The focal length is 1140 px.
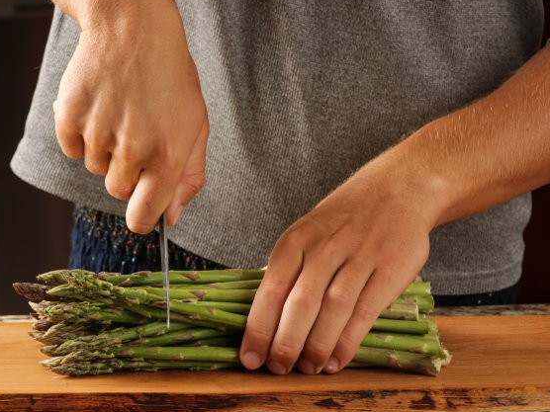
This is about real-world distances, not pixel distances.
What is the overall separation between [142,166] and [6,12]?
1.89m

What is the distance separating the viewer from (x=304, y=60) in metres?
1.56

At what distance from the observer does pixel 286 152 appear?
157 centimetres

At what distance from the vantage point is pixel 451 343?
52.5 inches

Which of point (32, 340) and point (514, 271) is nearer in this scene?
point (32, 340)

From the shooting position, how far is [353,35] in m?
1.56

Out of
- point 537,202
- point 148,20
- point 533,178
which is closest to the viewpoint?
point 148,20

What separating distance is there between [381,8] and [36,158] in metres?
0.55

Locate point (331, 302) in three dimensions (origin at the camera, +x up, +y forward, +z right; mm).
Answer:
(-104, 1216, 61)

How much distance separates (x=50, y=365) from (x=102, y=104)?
28 centimetres

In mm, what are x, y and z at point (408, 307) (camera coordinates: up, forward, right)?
(-117, 1309, 153)

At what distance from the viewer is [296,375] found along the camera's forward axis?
121 cm

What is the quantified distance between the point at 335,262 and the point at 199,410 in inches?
9.2

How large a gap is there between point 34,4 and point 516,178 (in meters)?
1.79

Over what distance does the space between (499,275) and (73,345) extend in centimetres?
72

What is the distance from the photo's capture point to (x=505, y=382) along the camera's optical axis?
1183 mm

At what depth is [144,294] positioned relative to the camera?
1.25 m

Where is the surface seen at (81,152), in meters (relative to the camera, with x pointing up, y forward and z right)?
(0.05, 1.16, -0.20)

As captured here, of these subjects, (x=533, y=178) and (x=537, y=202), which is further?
(x=537, y=202)

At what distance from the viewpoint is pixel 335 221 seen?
4.21 ft

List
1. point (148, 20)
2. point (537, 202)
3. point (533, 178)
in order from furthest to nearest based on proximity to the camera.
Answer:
point (537, 202), point (533, 178), point (148, 20)

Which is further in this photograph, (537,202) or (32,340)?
(537,202)

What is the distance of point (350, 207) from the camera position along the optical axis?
1302 mm
